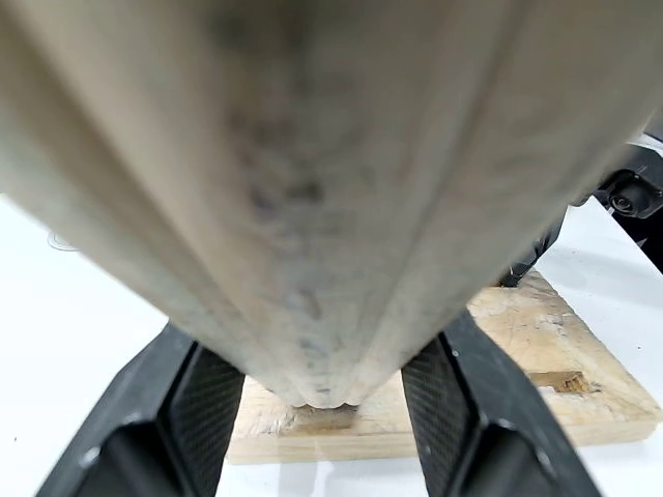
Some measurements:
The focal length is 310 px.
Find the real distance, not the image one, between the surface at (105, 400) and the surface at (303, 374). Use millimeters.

39 mm

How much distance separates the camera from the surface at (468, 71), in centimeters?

2.9 cm

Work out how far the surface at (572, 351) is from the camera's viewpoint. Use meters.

0.192 m

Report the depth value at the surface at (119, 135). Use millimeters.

31 mm

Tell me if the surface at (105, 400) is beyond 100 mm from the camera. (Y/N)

N

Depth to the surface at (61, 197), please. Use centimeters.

3.4 cm

